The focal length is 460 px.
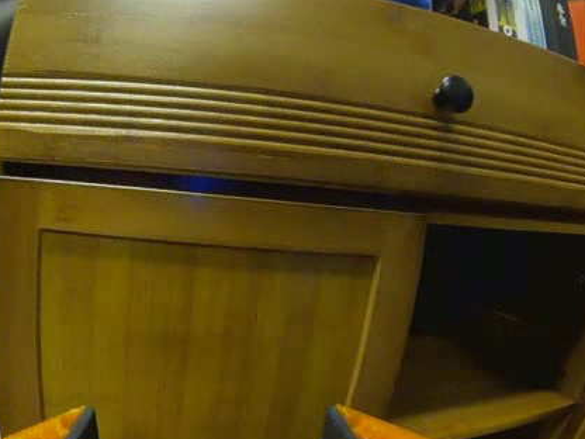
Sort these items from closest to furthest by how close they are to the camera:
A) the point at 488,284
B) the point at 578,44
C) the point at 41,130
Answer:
the point at 41,130
the point at 578,44
the point at 488,284

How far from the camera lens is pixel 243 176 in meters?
0.25

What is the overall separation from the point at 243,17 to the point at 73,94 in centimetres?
11.3

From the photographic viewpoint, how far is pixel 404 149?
10.68 inches

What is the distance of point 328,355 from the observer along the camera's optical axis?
28.7cm

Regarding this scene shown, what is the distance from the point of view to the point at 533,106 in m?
0.30

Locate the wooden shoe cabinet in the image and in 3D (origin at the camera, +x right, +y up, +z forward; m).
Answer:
(297, 47), at (0.006, 0.117, 0.252)

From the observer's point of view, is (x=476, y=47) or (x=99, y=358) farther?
(x=476, y=47)

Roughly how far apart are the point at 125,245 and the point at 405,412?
31.7 cm

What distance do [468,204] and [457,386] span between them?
271 millimetres

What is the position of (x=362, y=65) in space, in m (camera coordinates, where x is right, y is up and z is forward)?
(0.046, 0.107, 0.263)

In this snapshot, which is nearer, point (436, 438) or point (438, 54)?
point (438, 54)

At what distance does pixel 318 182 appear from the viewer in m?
0.26

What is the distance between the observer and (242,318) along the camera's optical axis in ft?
0.86

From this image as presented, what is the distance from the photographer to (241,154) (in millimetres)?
245

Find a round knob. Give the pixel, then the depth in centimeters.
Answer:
[453,94], 26.2 centimeters

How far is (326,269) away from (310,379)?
88 mm

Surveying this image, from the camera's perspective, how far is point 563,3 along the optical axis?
42.3 cm

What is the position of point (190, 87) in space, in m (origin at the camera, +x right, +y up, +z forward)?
(-0.055, 0.084, 0.236)

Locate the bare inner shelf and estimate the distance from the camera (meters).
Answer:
(464, 405), 0.400 meters
